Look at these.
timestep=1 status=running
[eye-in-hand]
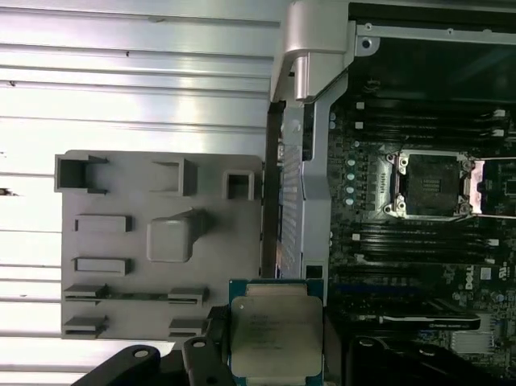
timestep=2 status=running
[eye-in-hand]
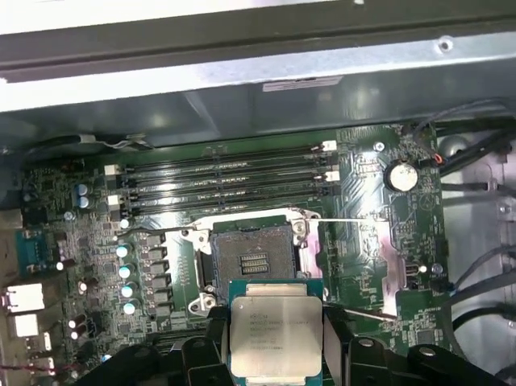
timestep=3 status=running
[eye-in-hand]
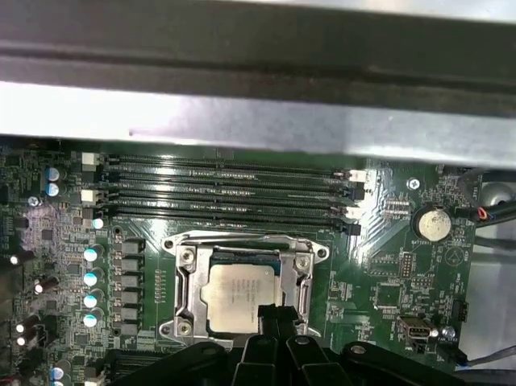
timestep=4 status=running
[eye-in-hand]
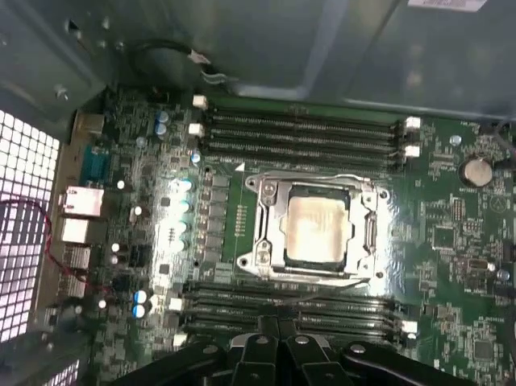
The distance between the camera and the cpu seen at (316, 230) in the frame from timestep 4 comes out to 21.8 centimetres.
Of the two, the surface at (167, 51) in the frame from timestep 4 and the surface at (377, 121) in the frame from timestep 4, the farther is the surface at (377, 121) in the frame from timestep 4.
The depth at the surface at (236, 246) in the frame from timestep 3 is 19.6 centimetres.
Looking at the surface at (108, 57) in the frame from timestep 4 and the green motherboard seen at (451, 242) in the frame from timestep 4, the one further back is the green motherboard seen at (451, 242) in the frame from timestep 4.
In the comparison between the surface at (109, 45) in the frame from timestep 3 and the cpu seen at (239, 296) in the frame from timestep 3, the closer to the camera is the surface at (109, 45) in the frame from timestep 3.
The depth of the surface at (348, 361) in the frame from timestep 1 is 10.4 centimetres.
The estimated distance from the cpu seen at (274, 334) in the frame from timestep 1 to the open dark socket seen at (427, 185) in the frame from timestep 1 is 27.7 centimetres.
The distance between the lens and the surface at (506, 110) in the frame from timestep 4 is 22.2 centimetres.
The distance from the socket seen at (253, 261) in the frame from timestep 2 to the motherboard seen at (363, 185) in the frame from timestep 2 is 9.8 centimetres.
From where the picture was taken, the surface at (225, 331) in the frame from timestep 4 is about 21.3 centimetres away.
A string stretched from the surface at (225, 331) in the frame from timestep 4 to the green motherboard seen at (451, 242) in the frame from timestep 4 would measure 17.1 centimetres.
